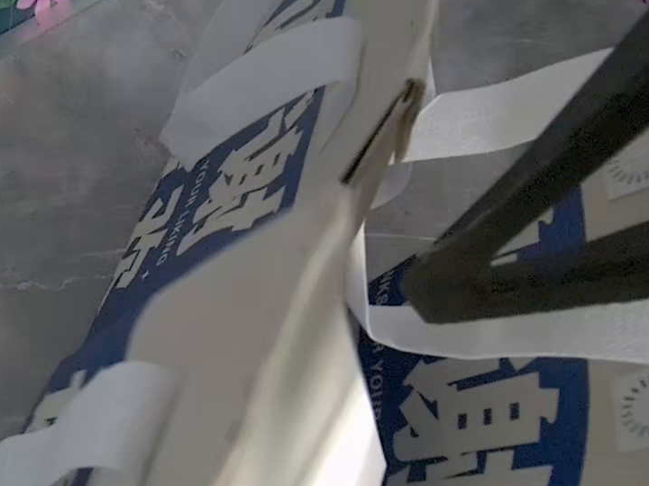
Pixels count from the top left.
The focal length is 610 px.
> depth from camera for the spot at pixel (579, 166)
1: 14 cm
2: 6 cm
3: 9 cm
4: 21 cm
1
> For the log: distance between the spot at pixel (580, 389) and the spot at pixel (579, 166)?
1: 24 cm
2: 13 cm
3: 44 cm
2
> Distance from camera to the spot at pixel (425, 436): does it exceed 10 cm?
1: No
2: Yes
2
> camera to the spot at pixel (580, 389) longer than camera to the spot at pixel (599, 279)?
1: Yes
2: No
1
